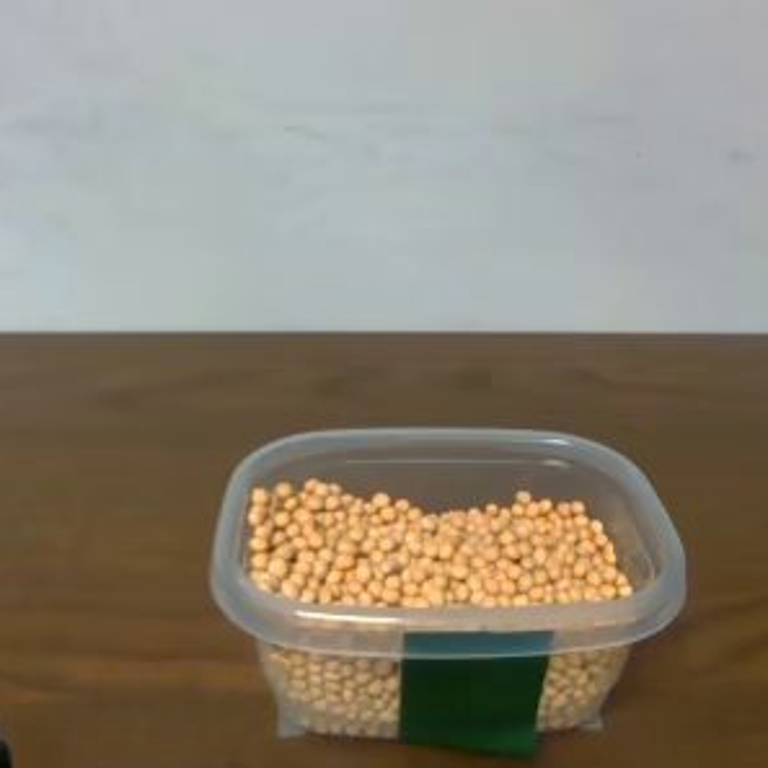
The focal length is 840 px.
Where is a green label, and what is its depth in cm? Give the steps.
Location: (469, 696)
Opposite edges: (400, 679), (539, 695)
Apparent size = sqrt((539 - 400)**2 + (695 - 679)**2) = 140 px
Physical size ~ 4.6 cm
Distance = focal length * physical size / apparent size = 840 * 4.6 / 140 = 27.6 cm
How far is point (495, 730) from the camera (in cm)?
28.7
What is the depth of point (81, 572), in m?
0.38
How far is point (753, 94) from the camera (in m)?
0.56
